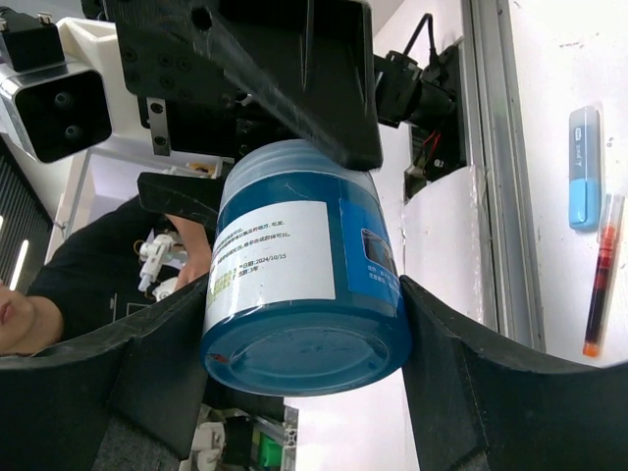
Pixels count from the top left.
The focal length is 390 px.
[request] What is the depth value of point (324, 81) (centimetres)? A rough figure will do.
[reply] 13 centimetres
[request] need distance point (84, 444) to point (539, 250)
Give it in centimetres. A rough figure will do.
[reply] 42 centimetres
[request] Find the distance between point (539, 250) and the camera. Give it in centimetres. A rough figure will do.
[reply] 39 centimetres
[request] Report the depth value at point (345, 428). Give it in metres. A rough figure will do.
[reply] 0.65 metres
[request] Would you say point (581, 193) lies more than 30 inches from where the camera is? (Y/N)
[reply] N
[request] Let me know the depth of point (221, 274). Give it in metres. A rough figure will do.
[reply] 0.11 metres
